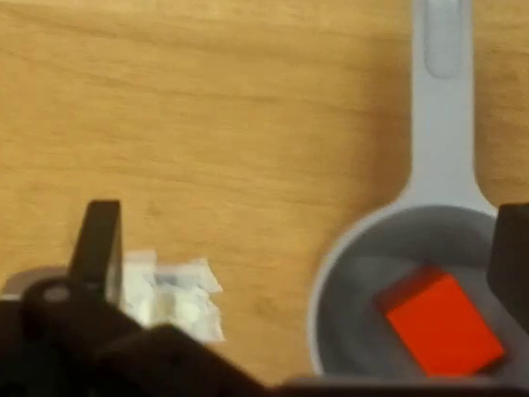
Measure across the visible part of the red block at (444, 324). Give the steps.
True size ≈ 2.7 cm
Endpoints: (409, 351), (472, 304)
Size in pixels = √((472 - 409)² + (351 - 304)²) = 79 px
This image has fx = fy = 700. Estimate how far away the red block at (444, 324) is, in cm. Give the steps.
Distance from the camera = focal length × true size / size in pixels = 700 × 2.7 / 79 = 23.9 cm
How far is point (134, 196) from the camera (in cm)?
29.9
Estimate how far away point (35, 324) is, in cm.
11.0
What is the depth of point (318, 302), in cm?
23.3
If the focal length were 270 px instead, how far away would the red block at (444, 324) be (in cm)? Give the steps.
Distance from the camera = focal length × true size / size in pixels = 270 × 2.7 / 79 = 9.2 cm
